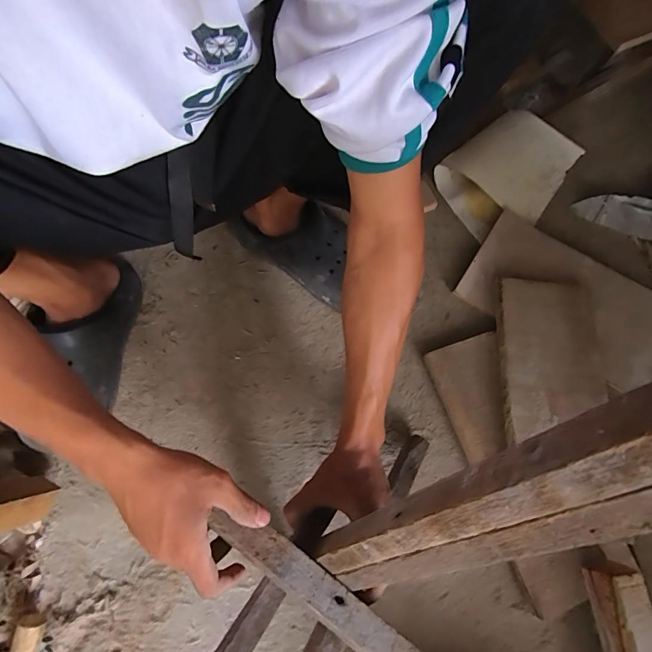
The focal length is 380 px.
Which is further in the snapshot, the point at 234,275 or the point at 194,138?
the point at 234,275

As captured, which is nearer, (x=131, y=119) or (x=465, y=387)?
(x=131, y=119)

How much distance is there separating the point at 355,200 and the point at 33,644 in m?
0.600

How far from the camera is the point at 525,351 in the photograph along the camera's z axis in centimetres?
55.3

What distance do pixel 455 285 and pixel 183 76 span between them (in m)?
0.462

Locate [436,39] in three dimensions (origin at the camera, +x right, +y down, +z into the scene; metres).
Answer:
(0.063, -0.164, 0.216)

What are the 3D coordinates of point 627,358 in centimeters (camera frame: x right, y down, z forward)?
(44.0, 4.8, 55.2)

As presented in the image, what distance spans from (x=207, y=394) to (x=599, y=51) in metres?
0.818

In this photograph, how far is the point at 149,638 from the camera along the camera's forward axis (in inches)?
18.14

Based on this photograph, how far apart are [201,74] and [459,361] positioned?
18.58 inches

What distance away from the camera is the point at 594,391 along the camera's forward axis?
1.713ft

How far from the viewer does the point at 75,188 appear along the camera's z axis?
37.7cm

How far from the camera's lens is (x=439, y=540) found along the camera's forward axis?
24.4 cm

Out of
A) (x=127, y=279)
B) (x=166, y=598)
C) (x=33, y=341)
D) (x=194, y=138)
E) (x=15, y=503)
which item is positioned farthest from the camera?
(x=127, y=279)

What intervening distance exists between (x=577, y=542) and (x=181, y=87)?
367 mm

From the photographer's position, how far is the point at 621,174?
0.650 meters

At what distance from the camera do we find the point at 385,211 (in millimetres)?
329

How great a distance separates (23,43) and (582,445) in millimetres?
355

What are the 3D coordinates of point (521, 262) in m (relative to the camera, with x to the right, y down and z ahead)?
(0.305, -0.099, 0.590)

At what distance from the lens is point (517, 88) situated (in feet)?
2.395

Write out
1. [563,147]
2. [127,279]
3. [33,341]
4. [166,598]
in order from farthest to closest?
[563,147]
[127,279]
[166,598]
[33,341]

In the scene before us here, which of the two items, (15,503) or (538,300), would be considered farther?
(538,300)

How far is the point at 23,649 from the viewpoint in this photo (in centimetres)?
42.3
